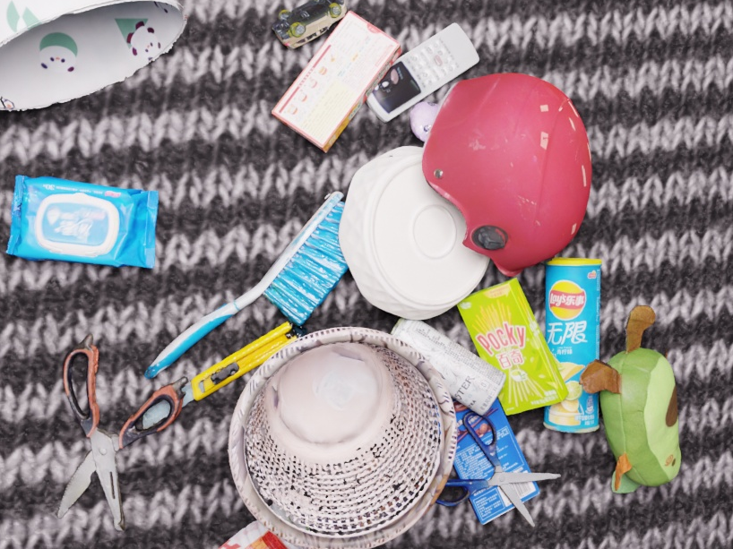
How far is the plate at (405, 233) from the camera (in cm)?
96.1
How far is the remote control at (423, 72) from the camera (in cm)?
100.8
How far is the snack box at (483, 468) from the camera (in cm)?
102.5
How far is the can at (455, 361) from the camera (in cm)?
98.4
